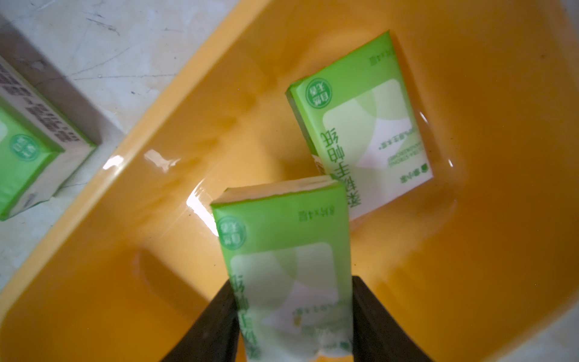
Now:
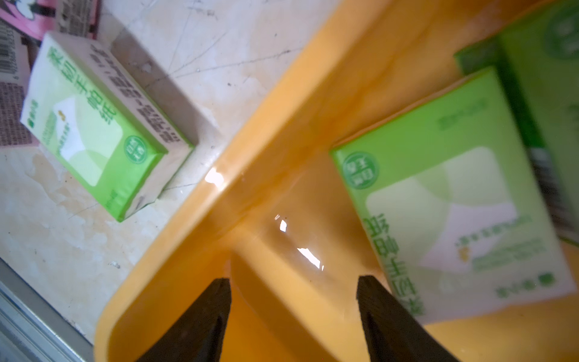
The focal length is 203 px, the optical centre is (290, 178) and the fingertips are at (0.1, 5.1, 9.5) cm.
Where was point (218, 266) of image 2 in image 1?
[125, 265]
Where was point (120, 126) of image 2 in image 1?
[5, 124]
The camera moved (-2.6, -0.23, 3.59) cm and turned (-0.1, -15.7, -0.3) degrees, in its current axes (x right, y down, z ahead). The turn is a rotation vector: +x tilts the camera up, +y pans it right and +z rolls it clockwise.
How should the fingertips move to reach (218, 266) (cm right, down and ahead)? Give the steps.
In image 1: (125, 265)
Lens distortion: small
Without the rotation = (125, 265) rotated by (0.1, 15.7, 0.3) degrees = (202, 251)
Shift in x = 202 - 218 = -16 px
Pixels from centre = 202 - 290 = -88 px
Depth = (focal length * move right - pixels from centre * move ahead) / shift = (203 * (-2.6) - (-88) * 3.59) / (-16) = (-527.8 - (-315.92)) / (-16) = -211.88 / (-16) = 13.2 cm
Right of the camera: about -4.7 cm
Down from the camera: about 5.3 cm
Offset = (right, down, depth) - fingertips = (-4.7, 5.3, 13.2) - (0.1, 5.1, 9.5) = (-4.8, 0.2, 3.7) cm
If I closed now, would that point be between the fingertips? no
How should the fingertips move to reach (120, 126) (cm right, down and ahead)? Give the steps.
In image 1: (5, 124)
Lens distortion: small, but non-square pixels can throw off triangulation
Depth by eye: about 9.6 cm
Right of the camera: about -8.1 cm
Down from the camera: about -2.3 cm
Offset = (right, down, depth) - fingertips = (-8.1, -2.3, 9.6) - (0.1, 5.1, 9.5) = (-8.2, -7.4, 0.1) cm
If I closed now, would that point be between the fingertips? no
